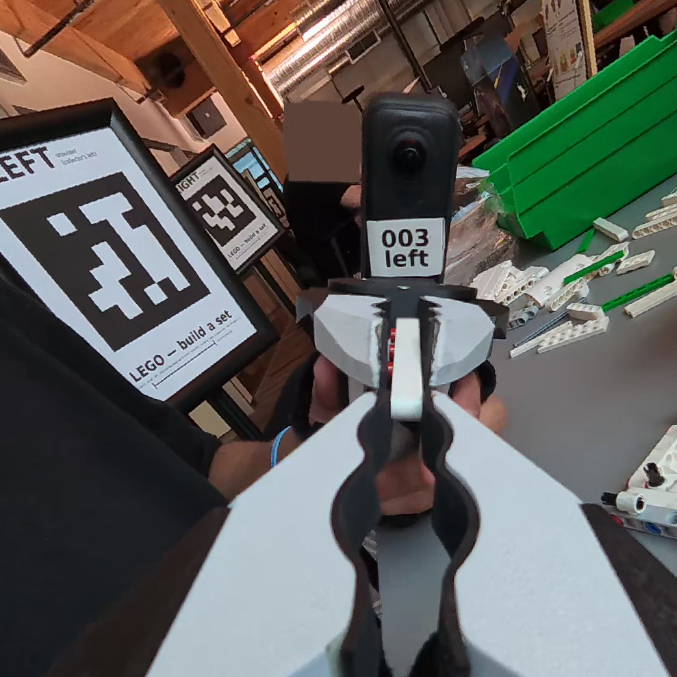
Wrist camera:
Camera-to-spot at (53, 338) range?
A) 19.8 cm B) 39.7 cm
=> B)
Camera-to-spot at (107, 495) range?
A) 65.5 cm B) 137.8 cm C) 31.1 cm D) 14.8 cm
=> C)
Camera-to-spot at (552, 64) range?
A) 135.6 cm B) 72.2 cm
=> A)
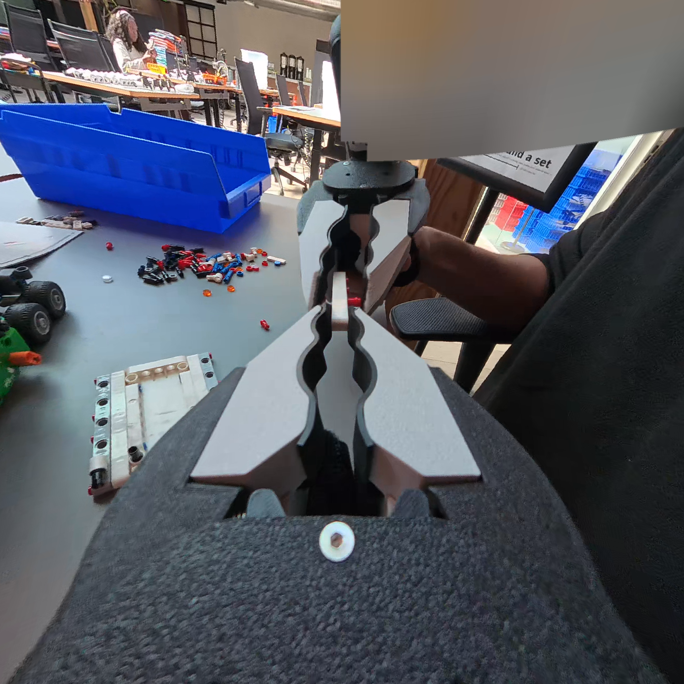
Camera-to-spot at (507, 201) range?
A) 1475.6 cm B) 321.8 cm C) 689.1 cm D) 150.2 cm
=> B)
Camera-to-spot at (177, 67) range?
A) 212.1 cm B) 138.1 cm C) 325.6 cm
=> C)
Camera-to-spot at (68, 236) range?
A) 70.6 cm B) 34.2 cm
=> B)
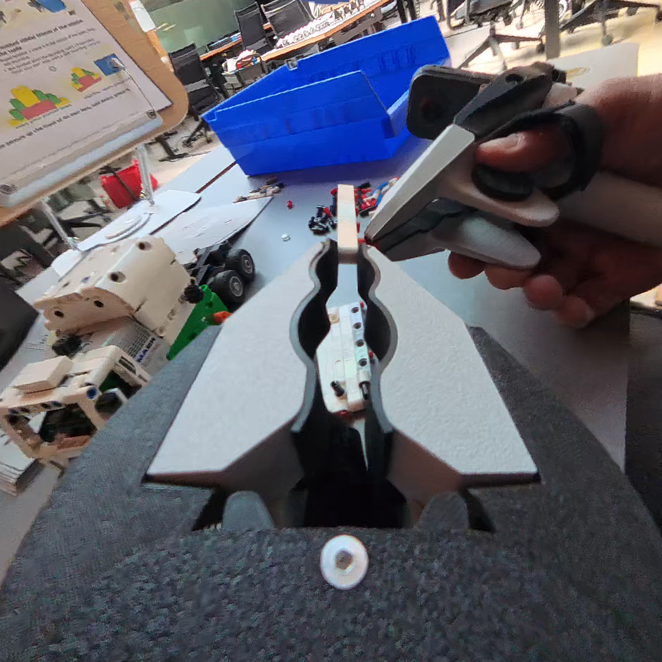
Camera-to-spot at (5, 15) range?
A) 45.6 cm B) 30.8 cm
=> A)
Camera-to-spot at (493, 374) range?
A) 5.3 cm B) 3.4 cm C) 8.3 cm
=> C)
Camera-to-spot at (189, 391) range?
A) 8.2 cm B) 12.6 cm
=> A)
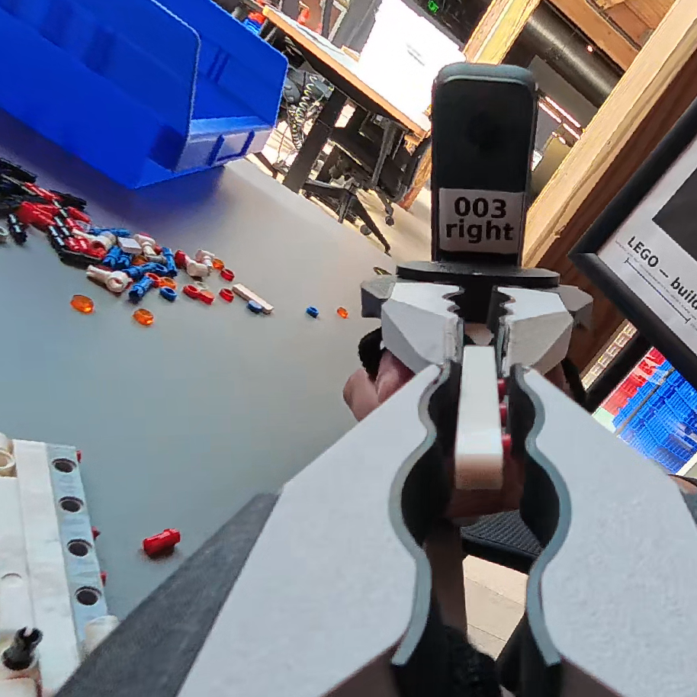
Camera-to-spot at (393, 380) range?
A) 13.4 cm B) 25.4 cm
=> B)
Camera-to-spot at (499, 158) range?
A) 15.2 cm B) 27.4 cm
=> B)
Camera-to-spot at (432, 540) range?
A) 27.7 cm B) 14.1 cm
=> A)
